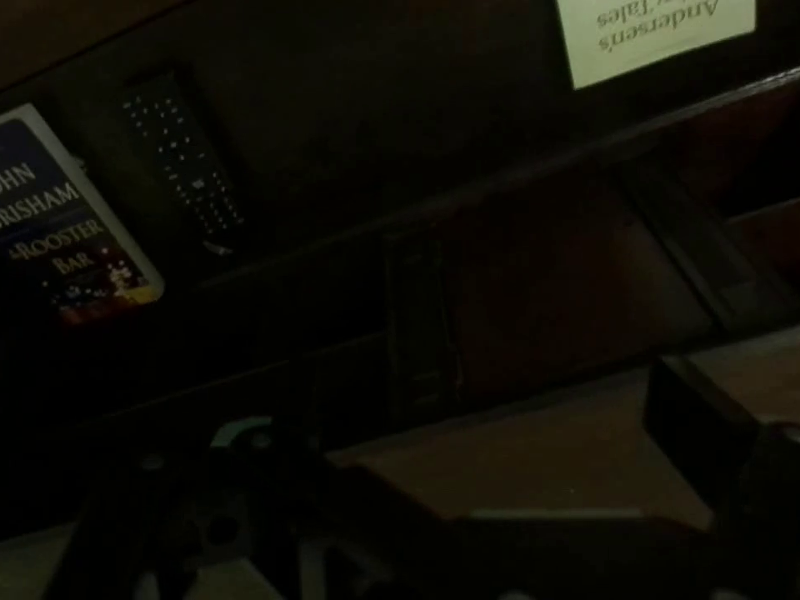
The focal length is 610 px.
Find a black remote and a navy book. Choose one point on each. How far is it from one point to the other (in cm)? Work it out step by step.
Black remote: pixel (159, 115), depth ≈ 46.9 cm
Navy book: pixel (4, 167), depth ≈ 49.2 cm
Difference across the image ≈ 13.7 cm
Depth difference = 49.2 − 46.9 = 2.3 cm
Straight-line distance = √(difference across the image² + depth difference²) = √(13.7² + 2.3²) = 13.9 cm
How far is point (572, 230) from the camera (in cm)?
46.5
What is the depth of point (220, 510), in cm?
11.3
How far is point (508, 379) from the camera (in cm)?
37.7
